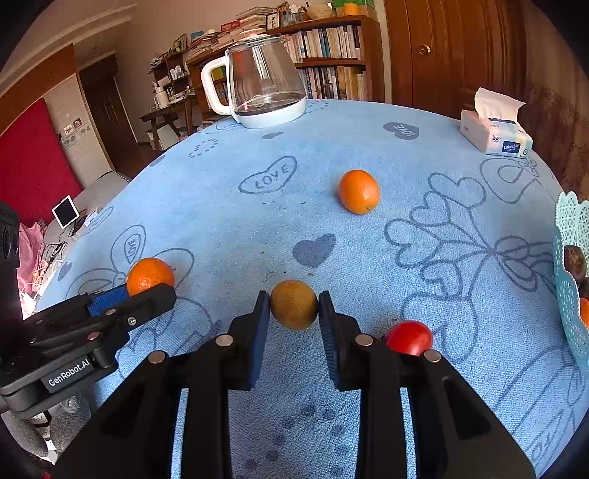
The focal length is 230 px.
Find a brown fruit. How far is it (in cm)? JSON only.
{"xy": [293, 301], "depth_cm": 11.4}
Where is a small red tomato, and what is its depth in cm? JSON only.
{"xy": [408, 336], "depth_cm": 10.0}
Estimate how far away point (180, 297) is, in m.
0.17
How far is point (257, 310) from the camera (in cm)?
10.2
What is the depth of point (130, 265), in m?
0.20
